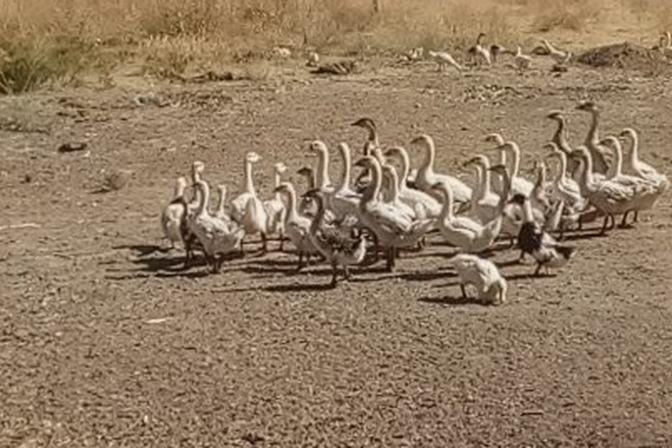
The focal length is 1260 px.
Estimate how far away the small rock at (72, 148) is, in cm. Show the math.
Edges: (57, 148), (88, 146)
Real size ≈ 33.4 cm
Size in pixels = √((88 − 57)² + (148 − 146)²) = 31 px
Depth = focal length × real size ÷ size in pixels = 1260 × 33.4 ÷ 31 = 1357.5 cm
